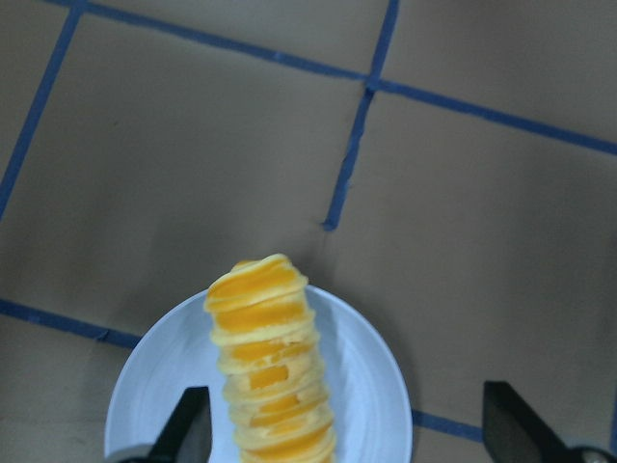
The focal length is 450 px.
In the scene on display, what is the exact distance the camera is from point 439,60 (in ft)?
1.194

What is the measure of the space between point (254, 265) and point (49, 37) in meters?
0.258

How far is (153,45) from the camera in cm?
35.7

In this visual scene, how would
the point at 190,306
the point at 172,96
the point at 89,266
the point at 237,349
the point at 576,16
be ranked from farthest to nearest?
the point at 576,16 > the point at 172,96 > the point at 89,266 > the point at 190,306 > the point at 237,349

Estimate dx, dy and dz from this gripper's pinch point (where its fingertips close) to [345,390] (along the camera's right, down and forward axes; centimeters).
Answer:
(1.3, 5.4, 15.6)

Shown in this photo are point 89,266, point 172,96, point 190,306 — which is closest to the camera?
point 190,306

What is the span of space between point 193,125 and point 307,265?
14.0cm

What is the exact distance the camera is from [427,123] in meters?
0.355

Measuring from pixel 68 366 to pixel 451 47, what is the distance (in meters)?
0.381

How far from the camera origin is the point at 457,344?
330 mm

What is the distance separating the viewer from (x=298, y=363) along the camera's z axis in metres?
0.271

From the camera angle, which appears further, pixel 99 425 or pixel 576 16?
pixel 576 16

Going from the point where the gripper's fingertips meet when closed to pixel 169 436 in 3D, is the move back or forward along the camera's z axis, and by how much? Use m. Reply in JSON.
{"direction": "back", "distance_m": 0.046}

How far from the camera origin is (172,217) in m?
0.337

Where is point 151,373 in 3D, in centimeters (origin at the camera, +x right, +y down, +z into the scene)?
(-10.9, 9.8, 30.9)

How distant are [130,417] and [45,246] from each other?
0.139m

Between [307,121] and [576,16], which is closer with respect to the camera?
[307,121]

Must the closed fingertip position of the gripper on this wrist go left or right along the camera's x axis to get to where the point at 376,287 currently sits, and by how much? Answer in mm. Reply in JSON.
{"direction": "right", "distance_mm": 37}

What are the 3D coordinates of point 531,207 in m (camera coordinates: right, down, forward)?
(0.172, -0.018, 0.348)

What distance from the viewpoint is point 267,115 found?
351 mm

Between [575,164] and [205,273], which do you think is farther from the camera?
[575,164]

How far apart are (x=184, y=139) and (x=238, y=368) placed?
0.593ft

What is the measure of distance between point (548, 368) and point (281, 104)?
0.927ft

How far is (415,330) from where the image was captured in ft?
1.084

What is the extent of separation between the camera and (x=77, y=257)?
1.081ft

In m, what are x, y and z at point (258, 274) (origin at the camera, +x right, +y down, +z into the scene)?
(-0.032, 0.026, 0.274)

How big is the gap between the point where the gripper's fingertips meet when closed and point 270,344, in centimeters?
11.1
